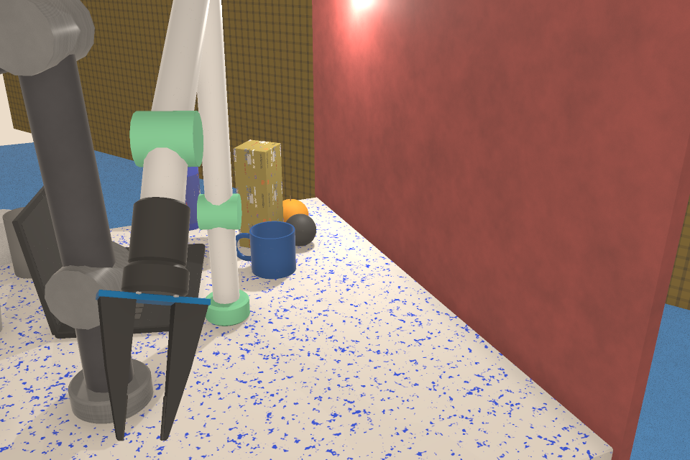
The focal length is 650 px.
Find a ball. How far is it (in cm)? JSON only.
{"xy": [302, 228], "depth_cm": 130.4}
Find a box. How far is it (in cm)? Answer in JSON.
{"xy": [258, 184], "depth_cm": 126.9}
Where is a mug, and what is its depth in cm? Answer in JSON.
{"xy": [271, 251], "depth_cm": 118.7}
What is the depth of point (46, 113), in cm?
70.0
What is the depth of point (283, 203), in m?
1.381
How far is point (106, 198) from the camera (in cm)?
414.1
